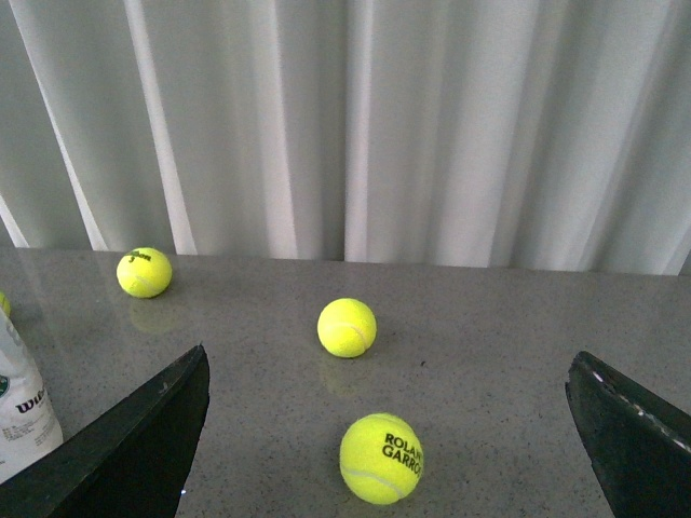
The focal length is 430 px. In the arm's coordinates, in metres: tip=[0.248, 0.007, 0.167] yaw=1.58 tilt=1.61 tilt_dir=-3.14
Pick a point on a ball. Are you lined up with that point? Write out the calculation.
Ball: pixel (382, 459)
Going straight down, the gripper lands: below the picture
Offset right in the picture ≈ 0.014 m
Offset up in the picture ≈ 0.136 m
Picture right, in the arm's axes = (cos(yaw), sin(yaw)) = (cos(1.58), sin(1.58)) = (-0.009, 1.000)
Picture up, in the arm's axes = (-sin(yaw), cos(yaw)) = (-1.000, -0.009)
Move = offset right × picture right + offset up × picture up = 0.014 × (-0.009, 1.000) + 0.136 × (-1.000, -0.009) = (-0.136, 0.013) m
Target = tip + move = (0.248, 0.007) + (-0.136, 0.013) = (0.112, 0.020) m
Length of the move = √((-0.136)² + 0.013²) = 0.137 m
Lined up (within 0.02 m)? 0.137 ≥ 0.02, so no
